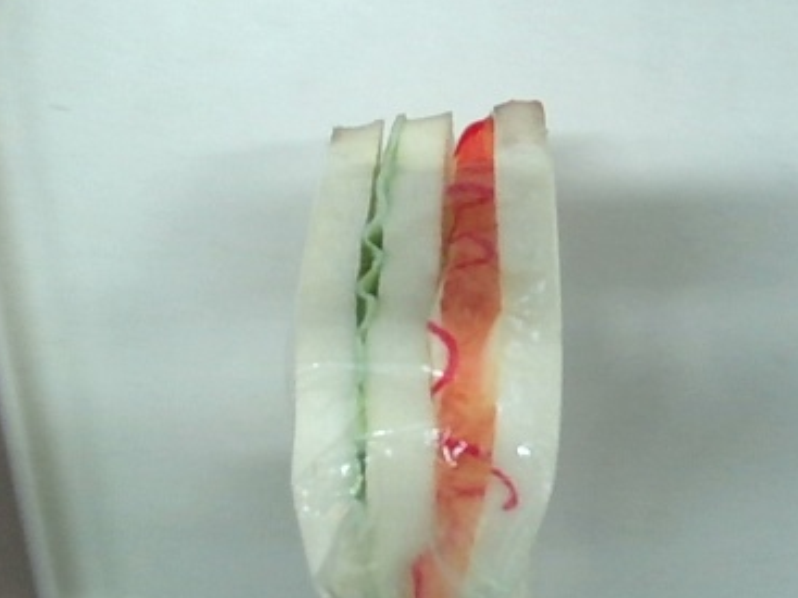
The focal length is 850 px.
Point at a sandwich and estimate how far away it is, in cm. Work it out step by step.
Location: (425, 459)
Endpoints: (291, 472), (554, 477)
Span in pixels = sqrt((554 - 291)^2 + (477 - 472)^2) = 263 px
Actual span: about 4.2 cm
Distance from the camera = focal length * actual span / span in pixels = 850 * 4.2 / 263 = 13.6 cm
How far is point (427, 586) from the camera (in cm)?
12.6
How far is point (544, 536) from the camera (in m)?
0.275
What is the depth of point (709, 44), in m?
0.230
